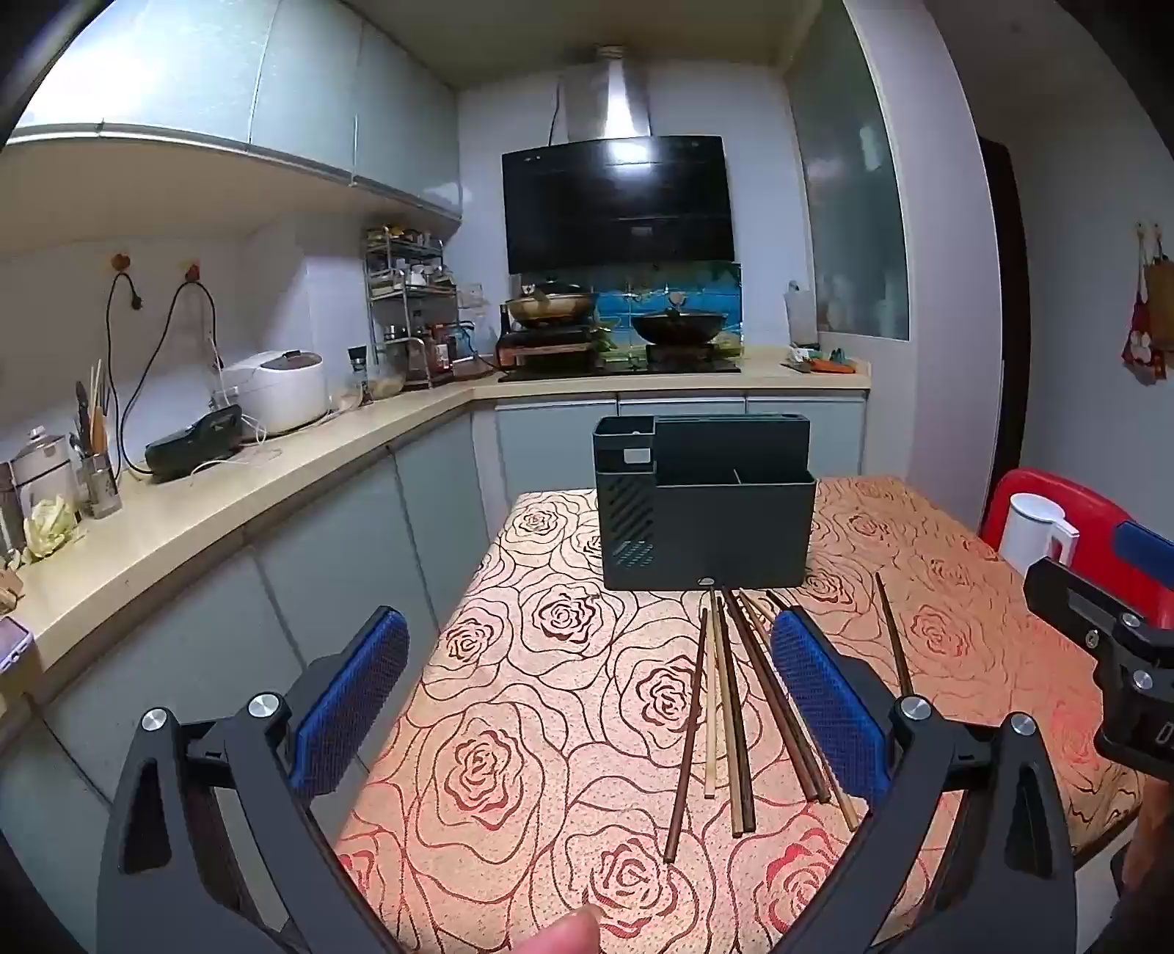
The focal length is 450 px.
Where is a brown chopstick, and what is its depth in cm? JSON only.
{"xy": [695, 700], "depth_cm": 29.8}
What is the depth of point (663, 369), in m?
1.31
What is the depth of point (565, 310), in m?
1.37
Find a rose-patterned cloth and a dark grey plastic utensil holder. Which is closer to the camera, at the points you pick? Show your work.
Rose-patterned cloth: pixel (515, 800), depth ≈ 23.0 cm
Dark grey plastic utensil holder: pixel (703, 501), depth ≈ 40.3 cm
Compare the depths: 23.0 < 40.3
Closer: rose-patterned cloth
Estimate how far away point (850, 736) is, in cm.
6.7
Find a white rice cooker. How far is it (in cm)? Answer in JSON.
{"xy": [279, 389], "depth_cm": 88.9}
